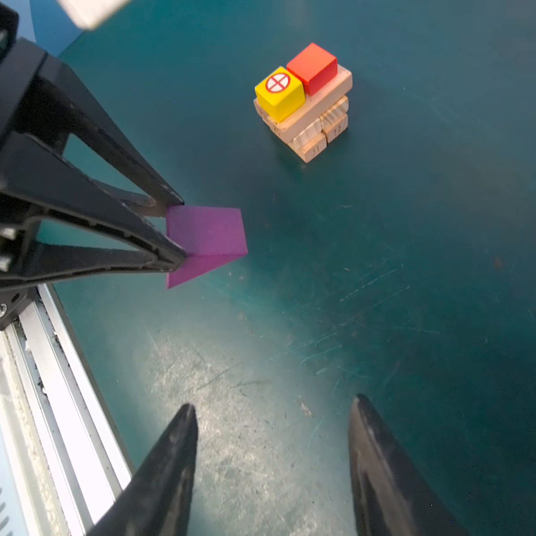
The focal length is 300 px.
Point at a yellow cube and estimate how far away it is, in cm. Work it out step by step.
Position in the image: (279, 92)
Opposite edges: (267, 77), (294, 110)
Apparent size = sqrt((294 - 267)**2 + (110 - 77)**2) = 43 px
True size ~ 3.3 cm
Depth = focal length * true size / apparent size = 300 * 3.3 / 43 = 23.0 cm
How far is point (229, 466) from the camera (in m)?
0.209
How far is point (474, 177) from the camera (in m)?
0.232
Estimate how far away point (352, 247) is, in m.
0.240
